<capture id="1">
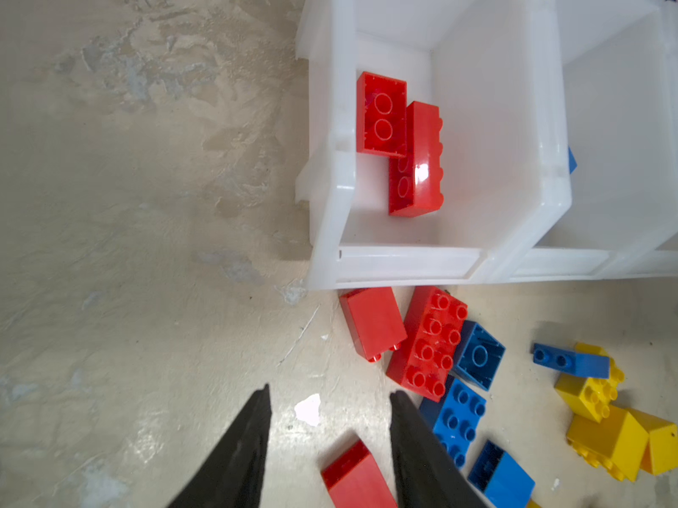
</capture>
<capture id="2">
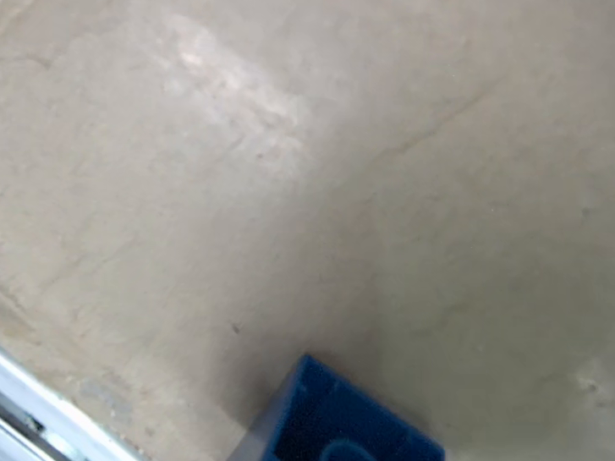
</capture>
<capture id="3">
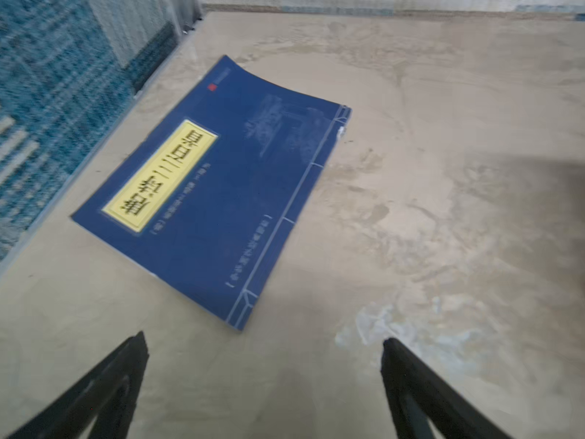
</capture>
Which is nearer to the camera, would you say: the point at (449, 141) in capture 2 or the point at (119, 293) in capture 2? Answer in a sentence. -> Of the point at (449, 141) in capture 2 and the point at (119, 293) in capture 2, nearest the camera position is the point at (449, 141) in capture 2.
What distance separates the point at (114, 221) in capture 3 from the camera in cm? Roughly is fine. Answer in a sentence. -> The point at (114, 221) in capture 3 lies at roughly 15 cm from the camera.
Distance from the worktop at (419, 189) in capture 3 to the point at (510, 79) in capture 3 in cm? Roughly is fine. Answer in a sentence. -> The vector from the point at (510, 79) in capture 3 to the worktop at (419, 189) in capture 3 has a length of 17 cm.
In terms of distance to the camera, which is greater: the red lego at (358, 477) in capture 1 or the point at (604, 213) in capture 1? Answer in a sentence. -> Of the red lego at (358, 477) in capture 1 and the point at (604, 213) in capture 1, the one with the larger depth is the point at (604, 213) in capture 1.
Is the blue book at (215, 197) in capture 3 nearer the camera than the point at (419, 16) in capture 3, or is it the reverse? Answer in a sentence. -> Depth-wise, of the blue book at (215, 197) in capture 3 and the point at (419, 16) in capture 3, the nearer is the blue book at (215, 197) in capture 3.
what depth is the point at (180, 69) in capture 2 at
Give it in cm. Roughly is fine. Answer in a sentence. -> The picture puts the point at (180, 69) in capture 2 at a depth of 9 cm.
